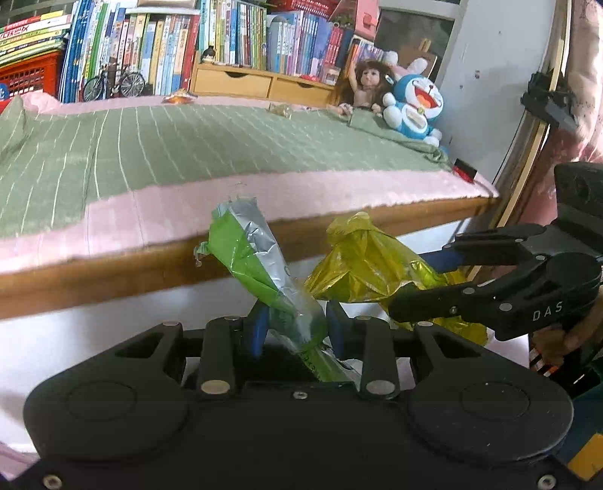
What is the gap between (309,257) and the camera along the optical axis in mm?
336

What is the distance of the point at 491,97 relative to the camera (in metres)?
0.63

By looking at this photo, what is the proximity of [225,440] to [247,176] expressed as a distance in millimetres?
289

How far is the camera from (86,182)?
0.710 feet

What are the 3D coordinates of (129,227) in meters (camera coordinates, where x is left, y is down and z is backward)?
(0.132, -0.010, -0.194)

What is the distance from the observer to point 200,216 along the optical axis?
9.08 inches

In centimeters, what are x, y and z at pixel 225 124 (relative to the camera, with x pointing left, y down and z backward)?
(12.7, -19.7, -45.0)

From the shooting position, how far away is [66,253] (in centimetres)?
15.5

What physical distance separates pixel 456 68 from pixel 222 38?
0.74 m

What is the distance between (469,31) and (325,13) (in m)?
0.49

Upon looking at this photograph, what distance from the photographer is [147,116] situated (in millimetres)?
416

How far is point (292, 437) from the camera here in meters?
0.04

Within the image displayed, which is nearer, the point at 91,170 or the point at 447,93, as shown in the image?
the point at 91,170

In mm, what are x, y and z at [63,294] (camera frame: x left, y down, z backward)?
(194, 45, -171)

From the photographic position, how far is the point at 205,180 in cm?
27.7

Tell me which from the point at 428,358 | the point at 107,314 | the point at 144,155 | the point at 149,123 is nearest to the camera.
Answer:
the point at 428,358

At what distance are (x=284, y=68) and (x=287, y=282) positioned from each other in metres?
0.83

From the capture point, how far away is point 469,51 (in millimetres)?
640

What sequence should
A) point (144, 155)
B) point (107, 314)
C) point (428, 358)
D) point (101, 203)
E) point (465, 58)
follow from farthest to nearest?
point (465, 58), point (144, 155), point (107, 314), point (101, 203), point (428, 358)

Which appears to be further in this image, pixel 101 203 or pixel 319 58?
pixel 319 58

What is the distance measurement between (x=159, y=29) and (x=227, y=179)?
60.2 cm

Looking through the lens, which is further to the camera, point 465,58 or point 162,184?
point 465,58

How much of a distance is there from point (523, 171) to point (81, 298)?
0.86m
